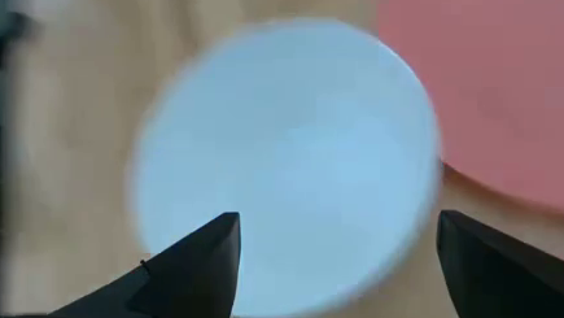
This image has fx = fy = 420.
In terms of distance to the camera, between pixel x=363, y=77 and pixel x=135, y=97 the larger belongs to pixel x=135, y=97.
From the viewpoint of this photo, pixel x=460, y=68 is 25.2 cm away.
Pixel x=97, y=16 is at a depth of 37.6 cm.
